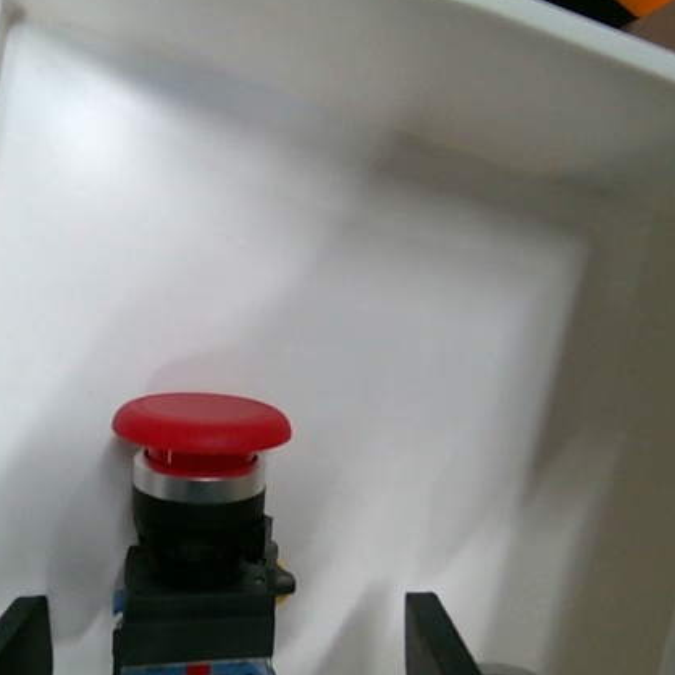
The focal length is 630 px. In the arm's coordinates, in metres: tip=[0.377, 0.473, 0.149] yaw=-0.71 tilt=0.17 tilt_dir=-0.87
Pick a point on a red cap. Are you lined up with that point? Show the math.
Red cap: at (191, 433)
Spot straight below the gripper: (227, 607)
Gap right in the image ≈ -0.010 m
Gap up in the image ≈ 0.052 m
Image right, in the arm's axes = (cos(yaw), sin(yaw)) = (cos(-0.71), sin(-0.71)) = (0.758, -0.652)
Image up, in the arm's axes = (-sin(yaw), cos(yaw)) = (0.652, 0.758)
Move = gap right × image right + gap up × image up = -0.010 × (0.758, -0.652) + 0.052 × (0.652, 0.758) = (0.026, 0.046) m
Goal = tip + move = (0.377, 0.473) + (0.026, 0.046) = (0.403, 0.519) m
Length of the move = √(0.026² + 0.046²) = 0.053 m
Lined up (within 0.02 m)? 0.053 ≥ 0.02, so no
